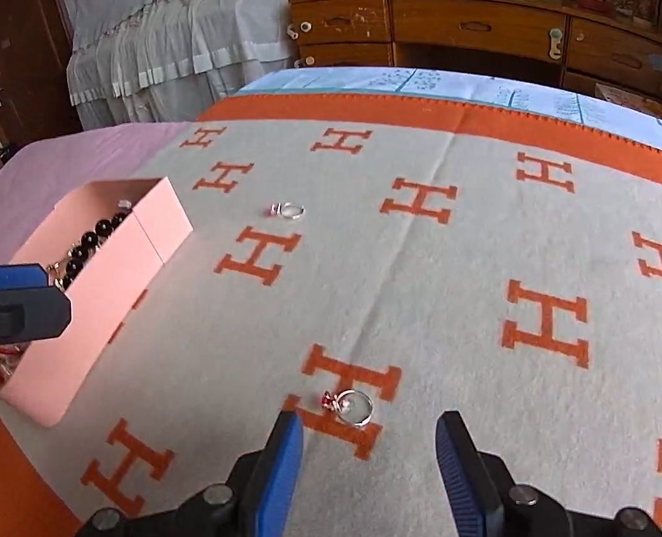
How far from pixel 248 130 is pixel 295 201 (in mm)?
164

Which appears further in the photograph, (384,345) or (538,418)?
(384,345)

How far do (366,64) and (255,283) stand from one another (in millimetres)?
1111

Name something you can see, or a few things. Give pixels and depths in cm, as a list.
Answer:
- pink tray [140,258]: 23.4 cm
- pink stone [289,210]: 26.9 cm
- red stone [329,401]: 16.3 cm

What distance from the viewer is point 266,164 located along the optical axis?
324mm

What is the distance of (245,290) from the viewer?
0.221 meters

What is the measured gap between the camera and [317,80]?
1.589 feet

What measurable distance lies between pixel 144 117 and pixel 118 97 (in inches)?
8.64

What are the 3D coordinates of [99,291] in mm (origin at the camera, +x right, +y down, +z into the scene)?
(-142, 9, 206)

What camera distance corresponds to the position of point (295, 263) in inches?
9.04

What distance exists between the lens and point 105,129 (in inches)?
39.14

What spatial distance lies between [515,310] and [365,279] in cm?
8.1

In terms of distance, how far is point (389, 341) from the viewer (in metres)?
0.179

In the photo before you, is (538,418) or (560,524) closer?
(560,524)

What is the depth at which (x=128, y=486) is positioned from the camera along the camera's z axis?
0.482ft

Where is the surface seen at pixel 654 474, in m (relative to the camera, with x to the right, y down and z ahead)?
(0.137, 0.084, 0.104)

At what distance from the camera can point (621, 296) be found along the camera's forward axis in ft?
0.560
